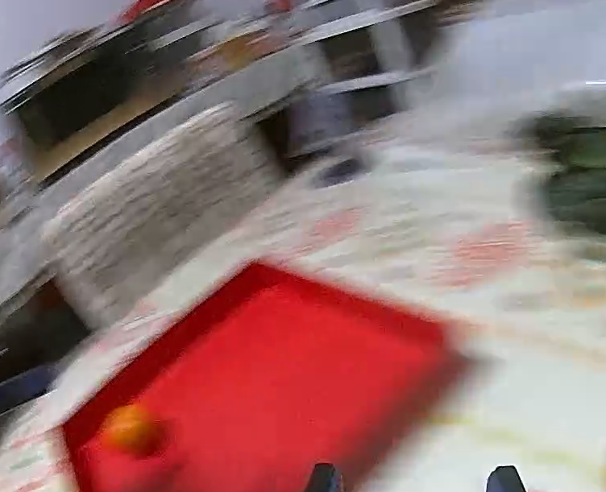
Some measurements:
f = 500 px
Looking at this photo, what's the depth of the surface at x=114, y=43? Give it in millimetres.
1338

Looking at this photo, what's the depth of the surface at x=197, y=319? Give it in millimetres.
407

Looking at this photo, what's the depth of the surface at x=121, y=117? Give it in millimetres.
1381

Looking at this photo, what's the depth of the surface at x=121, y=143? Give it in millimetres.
1338

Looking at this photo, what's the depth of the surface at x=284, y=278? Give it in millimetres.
412

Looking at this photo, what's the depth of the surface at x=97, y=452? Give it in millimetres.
349

